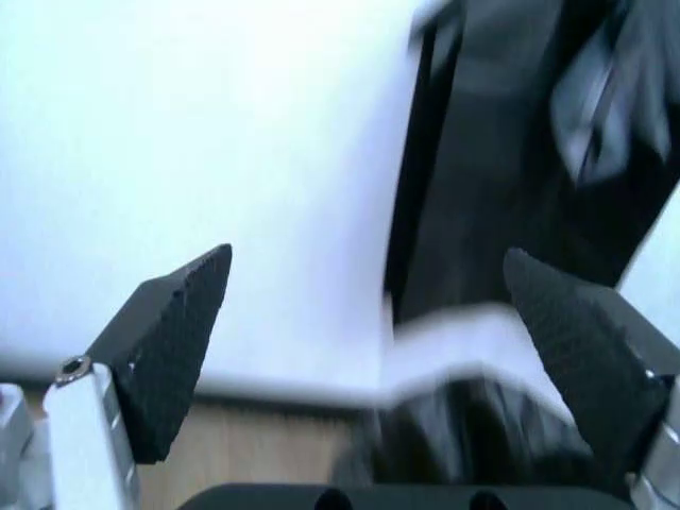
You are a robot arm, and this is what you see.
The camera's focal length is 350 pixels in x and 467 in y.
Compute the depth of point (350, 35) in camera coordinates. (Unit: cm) 36 cm
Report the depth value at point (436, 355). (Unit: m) 0.54 m
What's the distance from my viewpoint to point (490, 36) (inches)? 12 in
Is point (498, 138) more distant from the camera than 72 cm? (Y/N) N
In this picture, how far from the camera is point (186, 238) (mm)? 448 mm
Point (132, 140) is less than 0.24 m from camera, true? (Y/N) N
